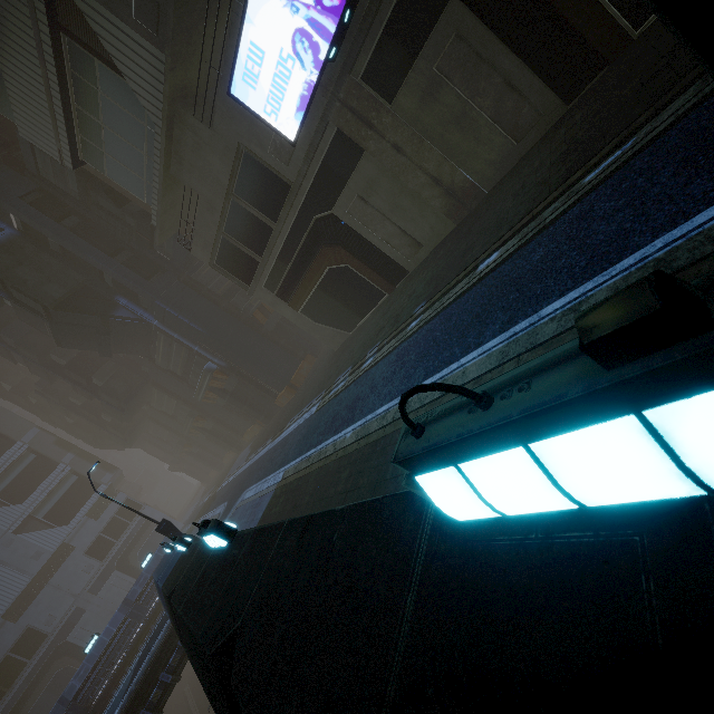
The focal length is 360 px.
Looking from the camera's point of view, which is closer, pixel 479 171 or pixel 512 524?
pixel 512 524

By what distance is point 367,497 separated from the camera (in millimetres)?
7012

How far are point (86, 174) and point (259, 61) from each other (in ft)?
60.9

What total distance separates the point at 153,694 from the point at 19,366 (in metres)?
54.7

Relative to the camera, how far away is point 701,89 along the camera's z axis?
17.7ft

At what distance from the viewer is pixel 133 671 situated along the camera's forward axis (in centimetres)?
1800

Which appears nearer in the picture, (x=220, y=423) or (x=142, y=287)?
(x=142, y=287)

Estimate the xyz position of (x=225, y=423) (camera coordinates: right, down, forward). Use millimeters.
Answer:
(-14033, 7106, 38219)

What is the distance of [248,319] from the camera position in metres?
27.8

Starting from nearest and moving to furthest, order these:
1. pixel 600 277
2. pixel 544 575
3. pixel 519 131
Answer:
1. pixel 544 575
2. pixel 600 277
3. pixel 519 131

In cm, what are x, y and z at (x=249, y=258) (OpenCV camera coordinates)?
(-591, -542, 1959)

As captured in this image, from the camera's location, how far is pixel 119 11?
12.7 metres

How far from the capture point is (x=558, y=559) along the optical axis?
3.47ft

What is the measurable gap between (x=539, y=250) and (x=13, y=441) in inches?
2704

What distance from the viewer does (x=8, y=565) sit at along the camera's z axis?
4306cm

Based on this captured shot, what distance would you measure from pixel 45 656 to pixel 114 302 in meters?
45.2

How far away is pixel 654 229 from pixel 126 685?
26289 mm

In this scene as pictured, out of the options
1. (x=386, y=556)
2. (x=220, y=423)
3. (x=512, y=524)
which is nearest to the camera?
(x=512, y=524)

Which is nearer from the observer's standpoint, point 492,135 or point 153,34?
point 492,135

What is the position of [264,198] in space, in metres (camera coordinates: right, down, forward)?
(-4.23, -7.31, 16.42)

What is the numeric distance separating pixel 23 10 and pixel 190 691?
65.7 meters

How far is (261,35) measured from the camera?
11.5 meters

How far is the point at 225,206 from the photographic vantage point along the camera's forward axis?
17.3m
